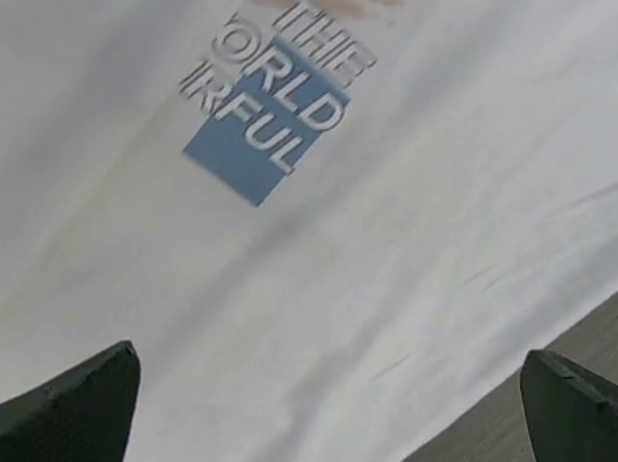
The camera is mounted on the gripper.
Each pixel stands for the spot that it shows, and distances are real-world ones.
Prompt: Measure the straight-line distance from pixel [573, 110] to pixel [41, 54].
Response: Looks like 17.3cm.

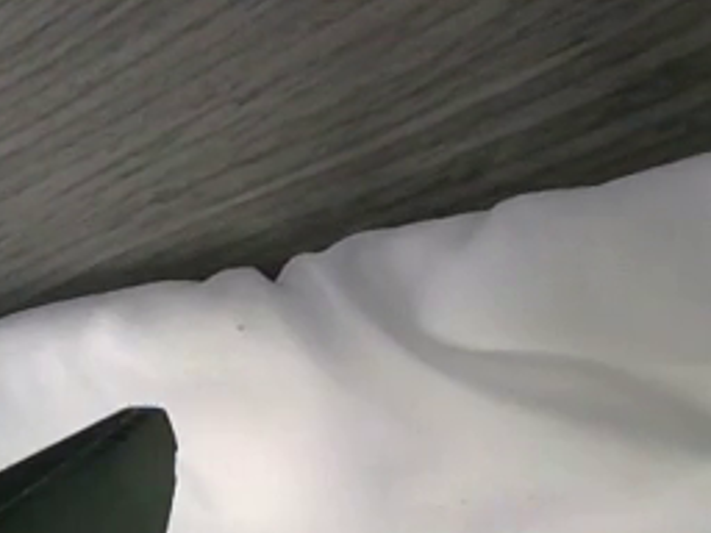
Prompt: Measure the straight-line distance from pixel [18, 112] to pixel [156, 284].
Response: Looks like 3.8cm.

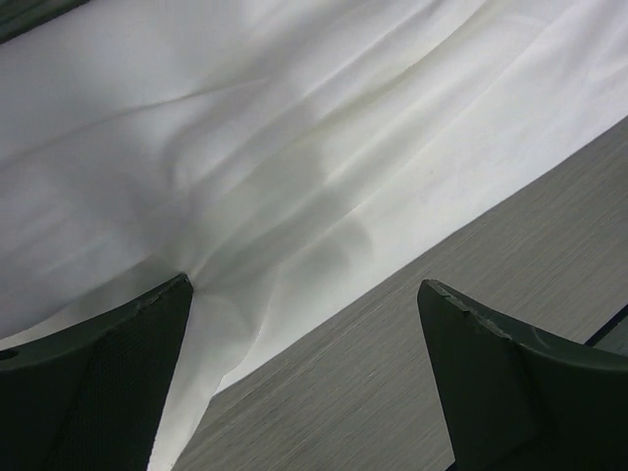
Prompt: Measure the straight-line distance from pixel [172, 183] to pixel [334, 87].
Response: Looks like 7.0cm.

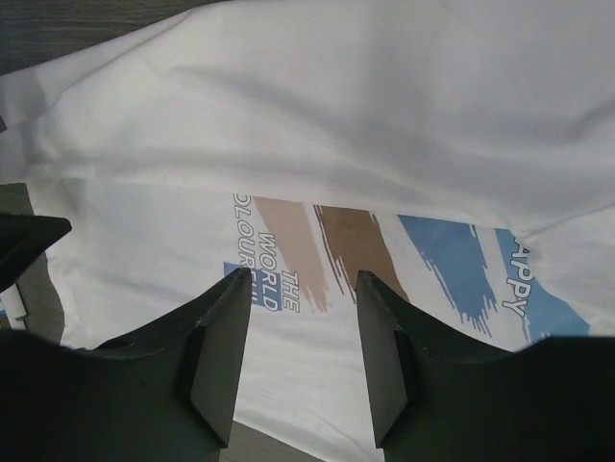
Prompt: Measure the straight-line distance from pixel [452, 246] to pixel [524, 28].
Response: Looks like 11.1cm.

